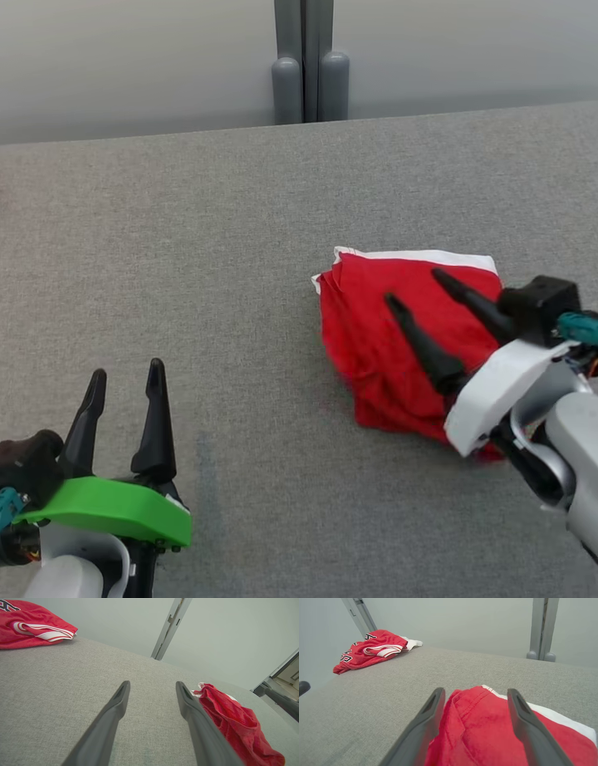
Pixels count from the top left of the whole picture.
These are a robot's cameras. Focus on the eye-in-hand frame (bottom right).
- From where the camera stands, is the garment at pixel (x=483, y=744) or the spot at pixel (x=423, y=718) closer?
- The spot at pixel (x=423, y=718)
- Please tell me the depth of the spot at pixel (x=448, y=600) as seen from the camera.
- 68.0cm
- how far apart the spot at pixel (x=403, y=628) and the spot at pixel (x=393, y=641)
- 48.3cm
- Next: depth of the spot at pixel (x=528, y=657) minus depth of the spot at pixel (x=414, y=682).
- 26.0cm
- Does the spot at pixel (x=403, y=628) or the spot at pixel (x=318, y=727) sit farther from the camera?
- The spot at pixel (x=403, y=628)
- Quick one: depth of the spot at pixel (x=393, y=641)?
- 52.7cm
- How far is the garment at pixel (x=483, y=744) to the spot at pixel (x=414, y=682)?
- 25.2cm
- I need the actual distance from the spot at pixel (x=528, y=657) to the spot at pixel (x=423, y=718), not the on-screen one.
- 65.1cm
